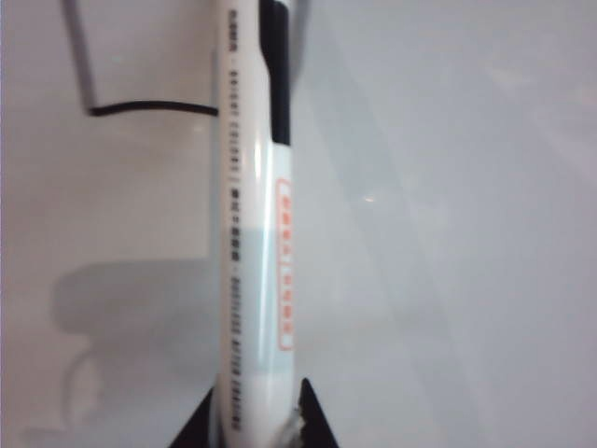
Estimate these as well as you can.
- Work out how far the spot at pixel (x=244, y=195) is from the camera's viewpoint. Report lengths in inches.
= 3.4
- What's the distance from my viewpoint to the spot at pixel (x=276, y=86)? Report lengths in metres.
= 0.091
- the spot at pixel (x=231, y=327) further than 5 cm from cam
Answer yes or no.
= yes
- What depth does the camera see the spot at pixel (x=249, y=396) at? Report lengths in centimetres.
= 8.3
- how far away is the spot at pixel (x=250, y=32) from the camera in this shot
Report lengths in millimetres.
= 90
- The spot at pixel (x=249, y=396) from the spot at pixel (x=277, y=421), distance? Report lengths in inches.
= 0.3
